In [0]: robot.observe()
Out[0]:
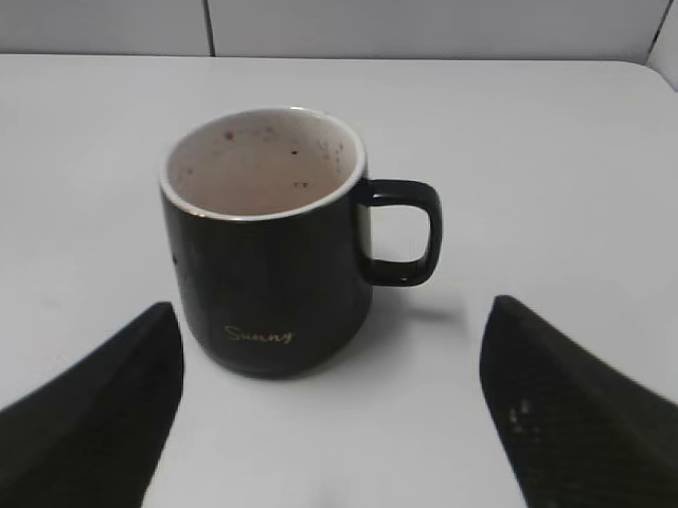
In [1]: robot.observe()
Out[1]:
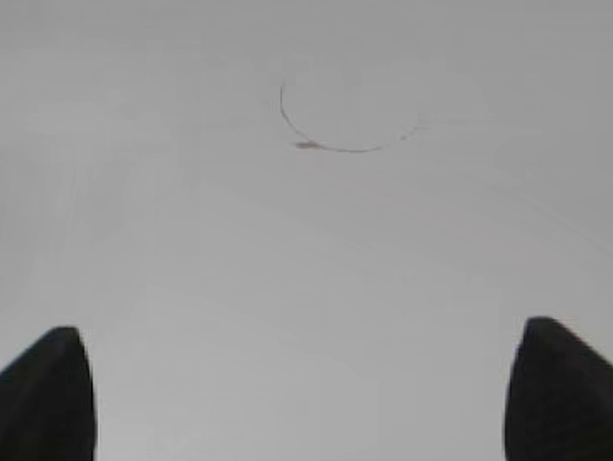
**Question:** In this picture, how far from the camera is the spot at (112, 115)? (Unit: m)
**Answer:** 0.450 m

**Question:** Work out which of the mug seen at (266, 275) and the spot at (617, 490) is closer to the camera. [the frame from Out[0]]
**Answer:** The spot at (617, 490)

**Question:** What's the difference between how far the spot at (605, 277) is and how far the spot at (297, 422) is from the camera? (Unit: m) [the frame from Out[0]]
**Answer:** 0.059 m

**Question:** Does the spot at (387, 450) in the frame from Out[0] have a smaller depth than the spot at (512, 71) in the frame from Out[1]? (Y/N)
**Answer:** Y

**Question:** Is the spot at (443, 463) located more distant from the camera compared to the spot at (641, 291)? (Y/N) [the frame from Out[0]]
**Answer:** N

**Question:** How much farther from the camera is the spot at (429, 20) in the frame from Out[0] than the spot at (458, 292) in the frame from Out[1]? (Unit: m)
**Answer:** 0.079 m

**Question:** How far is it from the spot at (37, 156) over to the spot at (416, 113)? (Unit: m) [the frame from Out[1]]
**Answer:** 0.200 m

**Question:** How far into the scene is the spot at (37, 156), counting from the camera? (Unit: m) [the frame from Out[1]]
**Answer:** 0.434 m

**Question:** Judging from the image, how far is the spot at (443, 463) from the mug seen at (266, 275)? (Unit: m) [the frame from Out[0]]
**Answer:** 0.099 m

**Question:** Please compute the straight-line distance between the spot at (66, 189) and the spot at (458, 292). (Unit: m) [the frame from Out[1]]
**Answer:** 0.201 m

